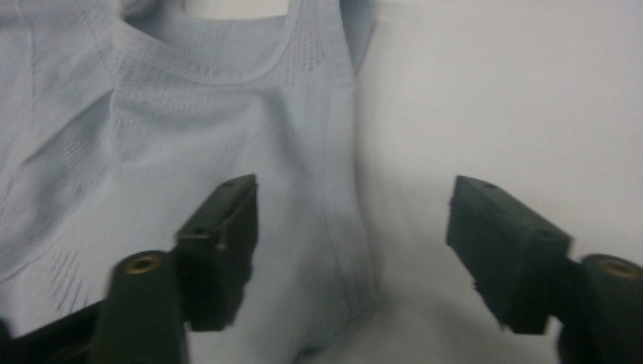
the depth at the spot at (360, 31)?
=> 21.3 cm
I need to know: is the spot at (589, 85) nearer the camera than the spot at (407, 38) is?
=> Yes
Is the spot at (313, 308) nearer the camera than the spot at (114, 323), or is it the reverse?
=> The spot at (114, 323)
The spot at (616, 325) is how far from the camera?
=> 5.1 cm
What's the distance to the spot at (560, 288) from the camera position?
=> 6.7 cm
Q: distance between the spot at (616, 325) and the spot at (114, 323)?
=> 7.8 cm
